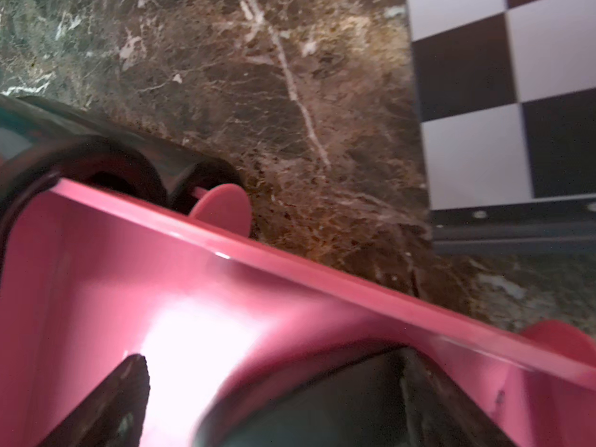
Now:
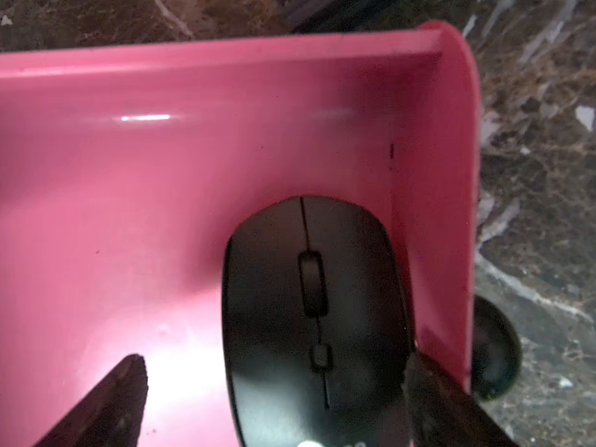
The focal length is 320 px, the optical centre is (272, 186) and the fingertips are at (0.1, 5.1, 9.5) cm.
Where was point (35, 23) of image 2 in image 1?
[199, 91]
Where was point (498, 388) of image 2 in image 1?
out of view
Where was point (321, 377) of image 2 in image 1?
out of view
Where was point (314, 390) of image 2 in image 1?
out of view
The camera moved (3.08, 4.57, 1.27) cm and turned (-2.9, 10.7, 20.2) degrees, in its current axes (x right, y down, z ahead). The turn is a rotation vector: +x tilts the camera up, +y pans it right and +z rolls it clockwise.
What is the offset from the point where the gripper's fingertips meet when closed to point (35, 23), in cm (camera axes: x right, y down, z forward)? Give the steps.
In image 1: (199, 91)
Lens distortion: small
With the camera's turn undone = (199, 91) rotated by (2.9, -10.7, -20.2) degrees = (97, 111)
Disparity in y = 111 − 23 = 88 px
Pixels from centre = 111 − 186 = -75 px
Depth = (focal length × move down − pixels from centre × move ahead) / disparity = (320 × 4.57 − (-75) × 1.27) / 88 = (1462.4 − (-95.25)) / 88 = 1557.65 / 88 = 17.7 cm
Right of the camera ≈ -13.1 cm
Down from the camera ≈ -8.4 cm
From the fingertips = (right, down, depth) − fingertips = (-13.1, -8.4, 17.7) − (0.1, 5.1, 9.5) = (-13.2, -13.5, 8.2) cm
Between the fingers? no
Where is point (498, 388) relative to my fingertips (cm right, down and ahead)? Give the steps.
In image 1: out of view, so can't triangulate
Depth ≈ 9.3 cm
Right of the camera ≈ 6.6 cm
Down from the camera ≈ 5.5 cm
From the fingertips = (right, down, depth) − fingertips = (6.6, 5.5, 9.3) − (0.1, 5.1, 9.5) = (6.5, 0.4, -0.2) cm
Between the fingers? no
